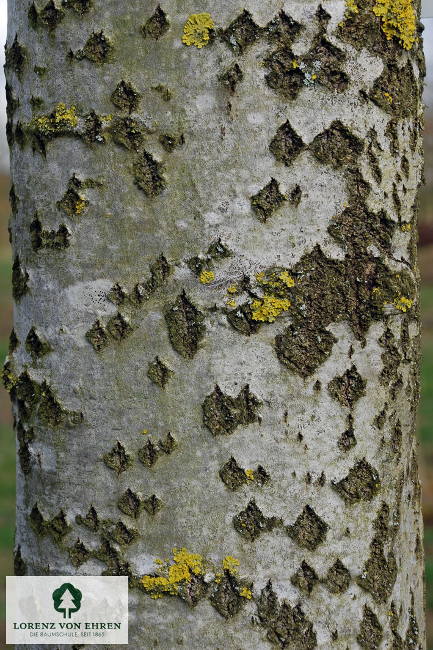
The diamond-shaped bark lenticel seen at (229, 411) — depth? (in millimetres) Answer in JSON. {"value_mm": 528}
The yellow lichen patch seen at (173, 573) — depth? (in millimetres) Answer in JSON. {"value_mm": 535}
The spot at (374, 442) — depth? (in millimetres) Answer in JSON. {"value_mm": 548}
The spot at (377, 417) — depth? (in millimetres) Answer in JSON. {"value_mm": 547}
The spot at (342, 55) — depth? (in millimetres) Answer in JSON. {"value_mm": 523}
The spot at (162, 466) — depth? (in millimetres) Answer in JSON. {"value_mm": 535}
